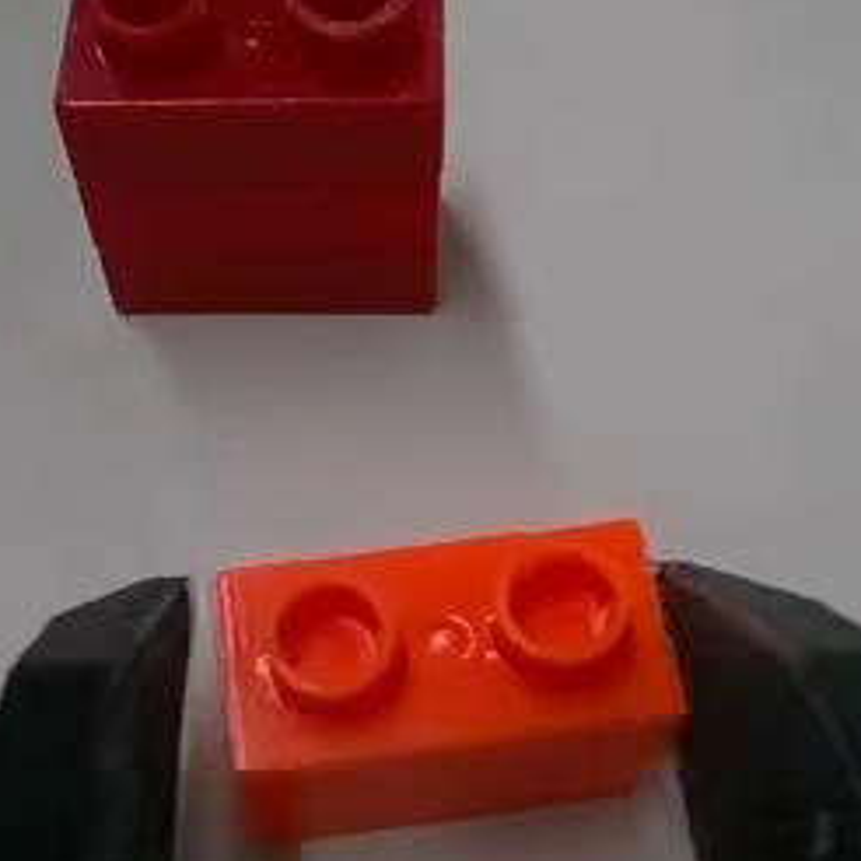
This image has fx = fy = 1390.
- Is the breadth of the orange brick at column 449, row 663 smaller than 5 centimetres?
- Yes.
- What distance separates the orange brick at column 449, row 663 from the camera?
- Roughly 9.6 centimetres.
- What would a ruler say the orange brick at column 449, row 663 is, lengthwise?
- Roughly 3.1 centimetres.
